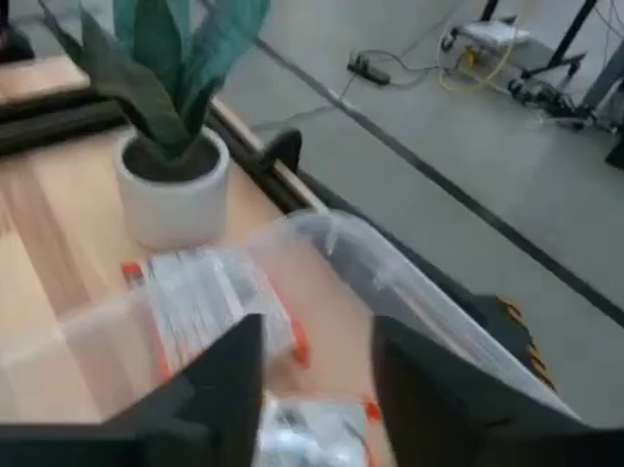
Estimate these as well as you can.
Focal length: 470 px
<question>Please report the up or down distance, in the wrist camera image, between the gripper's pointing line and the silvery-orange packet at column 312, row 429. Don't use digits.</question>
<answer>eleven centimetres down</answer>
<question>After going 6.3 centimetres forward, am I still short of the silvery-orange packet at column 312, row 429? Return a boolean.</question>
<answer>true</answer>
